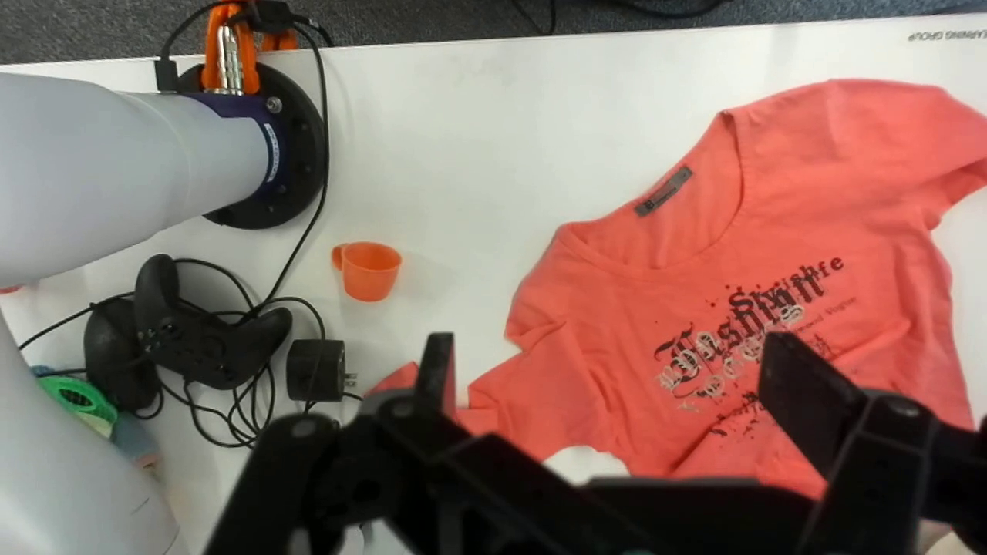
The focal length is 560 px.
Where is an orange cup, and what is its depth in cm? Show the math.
Location: (368, 270)
Opposite edges: (341, 272), (398, 272)
Size in pixels = 398 − 341 = 57 px
True size ≈ 5.2 cm
Depth = focal length × true size / size in pixels = 560 × 5.2 / 57 = 51.1 cm
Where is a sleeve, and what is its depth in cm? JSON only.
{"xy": [532, 392], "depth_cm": 61.5}
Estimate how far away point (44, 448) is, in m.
0.271
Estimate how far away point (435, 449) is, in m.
0.099
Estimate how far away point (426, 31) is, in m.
1.185
